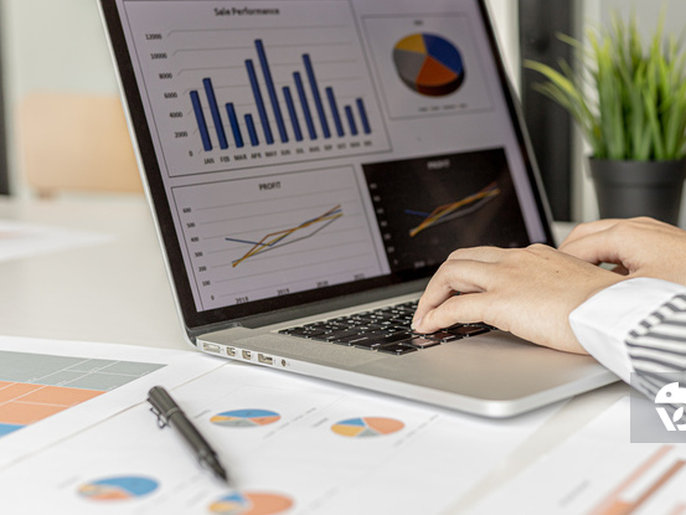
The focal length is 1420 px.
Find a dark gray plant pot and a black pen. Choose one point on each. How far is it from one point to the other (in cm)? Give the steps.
Dark gray plant pot: pixel (639, 188), depth ≈ 133.3 cm
Black pen: pixel (184, 429), depth ≈ 84.1 cm
Gap in the image plane ≈ 37.4 cm
Depth gap = 133.3 - 84.1 = 49.2 cm
Distance = √(gap in the image plane² + depth gap²) = √(37.4² + 49.2²) = 61.8 cm
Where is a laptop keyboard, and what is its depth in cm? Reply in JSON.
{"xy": [383, 330], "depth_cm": 100.6}
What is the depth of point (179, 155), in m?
1.061
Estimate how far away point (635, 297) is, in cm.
90.1
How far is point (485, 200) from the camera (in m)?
1.258
